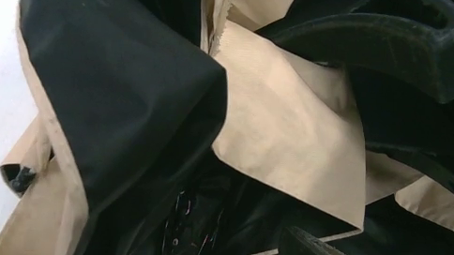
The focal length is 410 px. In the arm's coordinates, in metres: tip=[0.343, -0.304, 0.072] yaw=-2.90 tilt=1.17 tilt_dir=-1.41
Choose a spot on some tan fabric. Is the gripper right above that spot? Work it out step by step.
Tan fabric: at (289, 140)
Spot straight below the gripper: (157, 236)
Error right in the image ≈ 0.036 m
Error up in the image ≈ 0.025 m
Image right, in the arm's axes = (cos(yaw), sin(yaw)) = (cos(-2.90), sin(-2.90)) = (-0.971, -0.239)
Image up, in the arm's axes = (-sin(yaw), cos(yaw)) = (0.239, -0.971)
Move = error right × image right + error up × image up = 0.036 × (-0.971, -0.239) + 0.025 × (0.239, -0.971) = (-0.029, -0.033) m
Target = tip + move = (0.343, -0.304) + (-0.029, -0.033) = (0.314, -0.337) m
Distance to move = √((-0.029)² + (-0.033)²) = 0.044 m
Lined up (within 0.02 m)? 0.044 ≥ 0.02, so no
